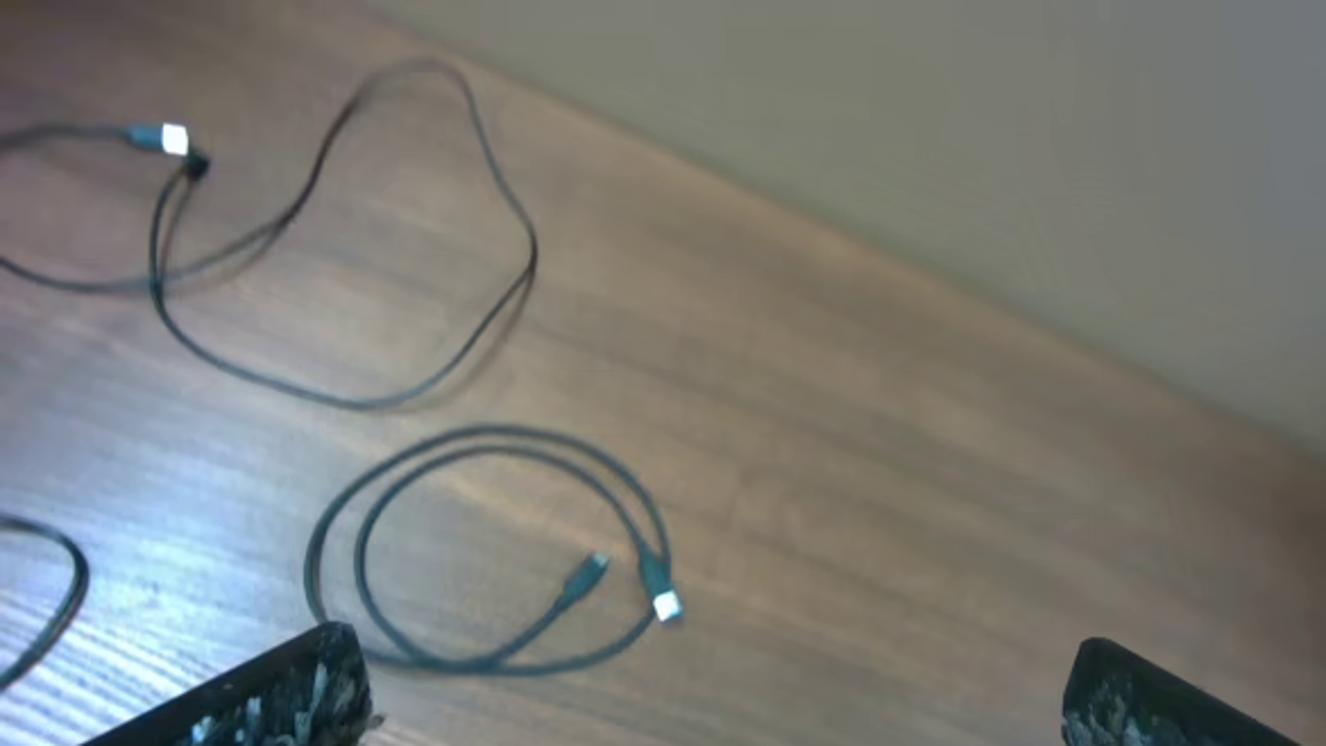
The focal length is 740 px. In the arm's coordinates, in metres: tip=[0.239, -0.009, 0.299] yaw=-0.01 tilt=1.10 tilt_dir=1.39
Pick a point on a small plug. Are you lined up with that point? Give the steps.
Small plug: at (651, 568)
Going straight down, the gripper lands: below the image
Gap right in the image ≈ 0.058 m
Gap up in the image ≈ 0.147 m
Image right, in the arm's axes = (cos(yaw), sin(yaw)) = (cos(-0.01), sin(-0.01)) = (1.000, -0.010)
Image up, in the arm's axes = (-sin(yaw), cos(yaw)) = (0.010, 1.000)
Move = gap right × image right + gap up × image up = 0.058 × (1.000, -0.010) + 0.147 × (0.010, 1.000) = (0.059, 0.146) m
Target = tip + move = (0.239, -0.009) + (0.059, 0.146) = (0.298, 0.137) m
Length of the move = √(0.059² + 0.146²) = 0.157 m
Lined up (within 0.02 m)? 0.157 ≥ 0.02, so no
